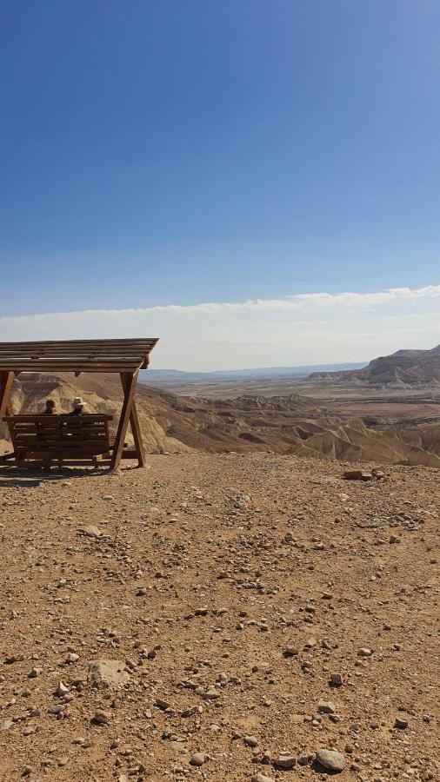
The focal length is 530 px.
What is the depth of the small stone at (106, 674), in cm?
448.8
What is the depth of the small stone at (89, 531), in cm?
780.1
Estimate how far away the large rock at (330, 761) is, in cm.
356.1
